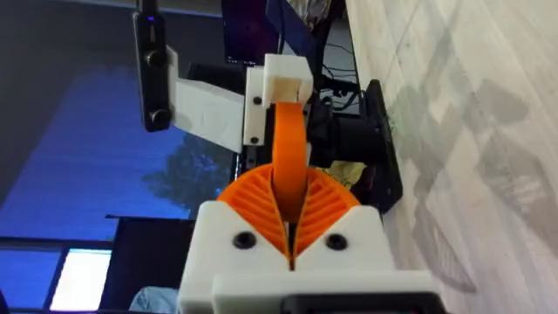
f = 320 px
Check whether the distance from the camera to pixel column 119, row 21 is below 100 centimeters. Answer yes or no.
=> no
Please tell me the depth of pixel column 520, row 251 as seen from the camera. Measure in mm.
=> roughly 216 millimeters
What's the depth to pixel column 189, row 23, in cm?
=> roughly 314.0 centimeters
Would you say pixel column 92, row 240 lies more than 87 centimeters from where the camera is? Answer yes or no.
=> yes
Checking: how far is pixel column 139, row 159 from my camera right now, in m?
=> roughly 2.439 meters
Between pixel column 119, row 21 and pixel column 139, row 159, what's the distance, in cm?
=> roughly 151.1 centimeters
